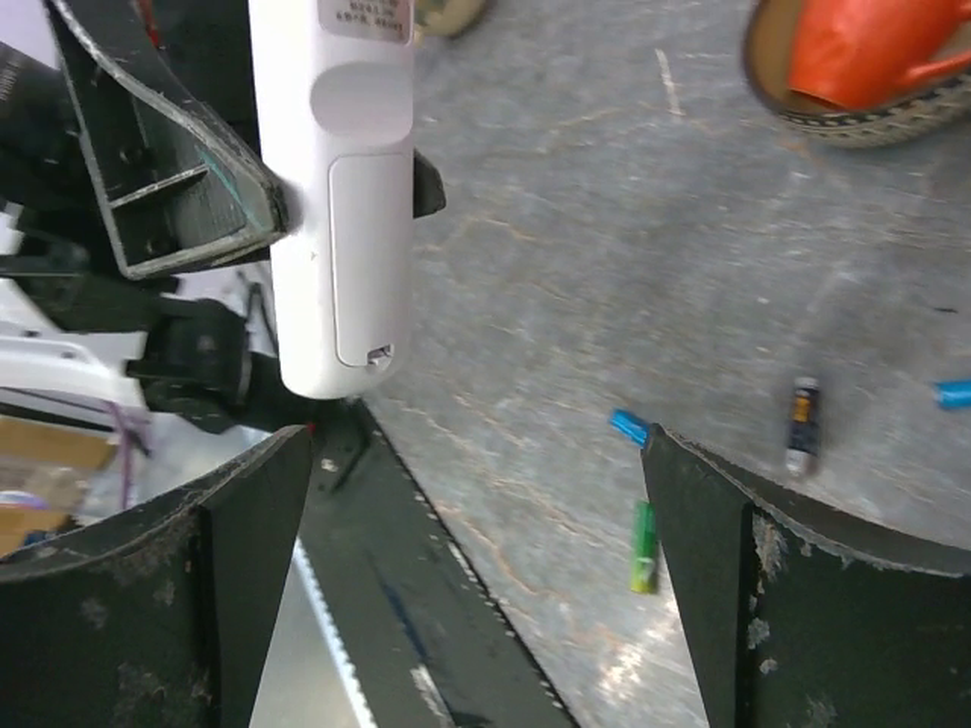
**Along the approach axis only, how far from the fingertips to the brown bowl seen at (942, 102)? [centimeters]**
Ignoring sideways offset, the brown bowl seen at (942, 102) is ahead of the fingertips along the approach axis by 13.4 centimeters.

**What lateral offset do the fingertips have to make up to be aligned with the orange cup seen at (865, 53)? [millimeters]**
The arm's lateral step to align the jaws with the orange cup seen at (865, 53) is 163 millimeters right.

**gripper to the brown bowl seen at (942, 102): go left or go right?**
From the hand's current position, the brown bowl seen at (942, 102) is to the right.

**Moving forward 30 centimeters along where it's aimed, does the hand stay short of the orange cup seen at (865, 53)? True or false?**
false

